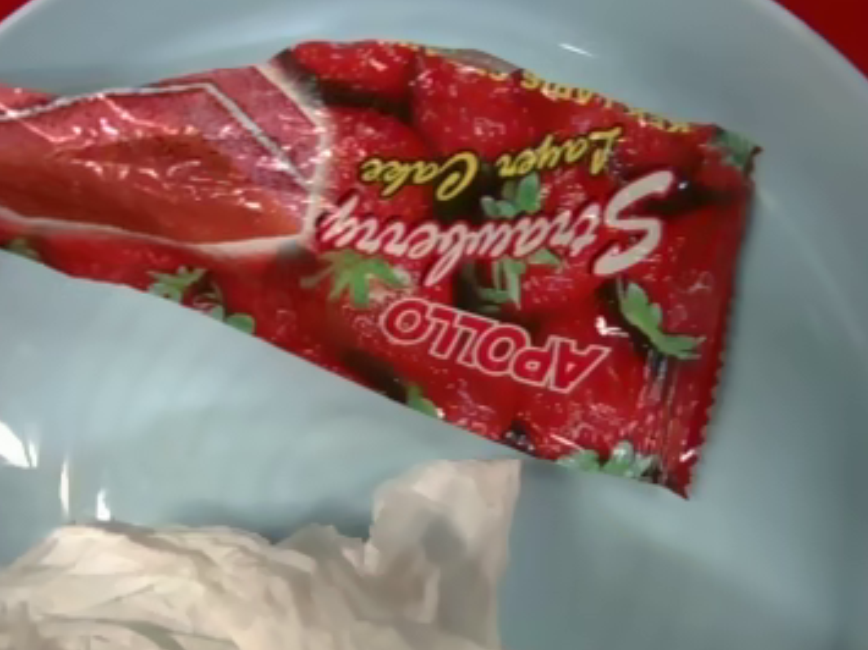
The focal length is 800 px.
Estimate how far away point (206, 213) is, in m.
0.119
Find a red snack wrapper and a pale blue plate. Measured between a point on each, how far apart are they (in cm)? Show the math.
Red snack wrapper: at (424, 213), depth ≈ 11.9 cm
Pale blue plate: at (815, 612), depth ≈ 11.7 cm
Offset in the image plane ≈ 8.3 cm
Depth offset = 11.9 - 11.7 = 0.2 cm
Distance = √(offset in the image plane² + depth offset²) = √(8.3² + 0.2²) = 8.3 cm
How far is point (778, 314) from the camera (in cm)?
12.2
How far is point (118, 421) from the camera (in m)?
0.134
